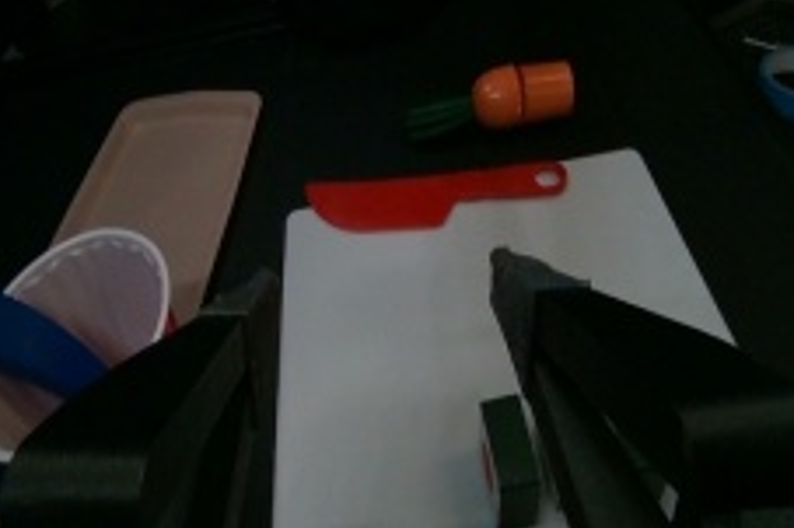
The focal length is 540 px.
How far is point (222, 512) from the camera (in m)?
0.109
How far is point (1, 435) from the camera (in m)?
0.225
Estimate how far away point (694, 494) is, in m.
0.073
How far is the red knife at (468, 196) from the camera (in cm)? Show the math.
True size: about 17.3 cm
Endpoints: (317, 211), (565, 187)
Size in the image = sqrt((565 - 317)^2 + (211 - 187)^2) = 249 px
Depth = focal length * true size / size in the image = 540 * 17.3 / 249 = 37.5 cm
